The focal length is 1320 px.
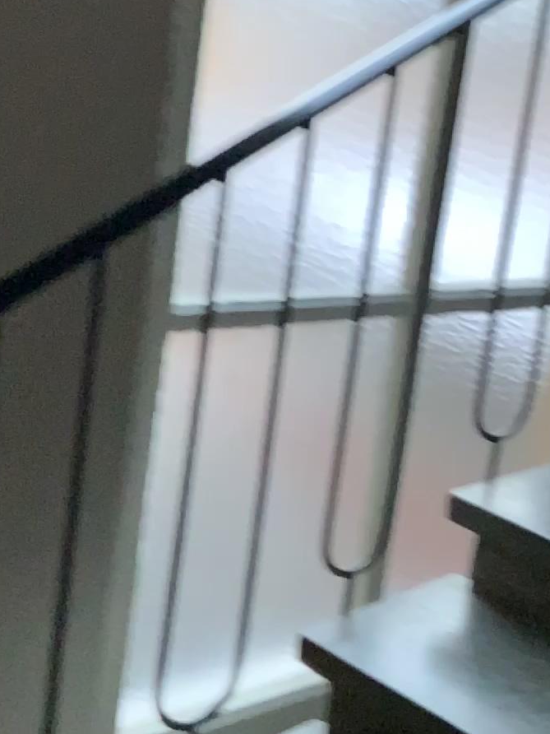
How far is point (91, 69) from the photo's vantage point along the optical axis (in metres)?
1.82

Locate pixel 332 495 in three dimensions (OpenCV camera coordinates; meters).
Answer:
(0.12, 0.26, 2.76)

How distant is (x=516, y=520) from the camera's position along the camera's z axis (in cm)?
210

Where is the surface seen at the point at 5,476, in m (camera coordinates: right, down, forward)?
(-0.38, 0.15, 1.94)

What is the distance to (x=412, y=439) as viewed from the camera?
2.83 m

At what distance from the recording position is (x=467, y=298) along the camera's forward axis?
2.60 m

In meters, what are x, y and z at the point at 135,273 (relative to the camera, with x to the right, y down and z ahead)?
(-0.19, -0.13, 1.87)

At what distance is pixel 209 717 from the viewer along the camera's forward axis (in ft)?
7.45

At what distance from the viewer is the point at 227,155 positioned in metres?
1.76

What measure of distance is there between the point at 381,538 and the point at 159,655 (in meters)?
0.66

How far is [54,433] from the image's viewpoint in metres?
1.99

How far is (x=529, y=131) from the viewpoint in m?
3.07

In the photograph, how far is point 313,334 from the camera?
2.63 meters
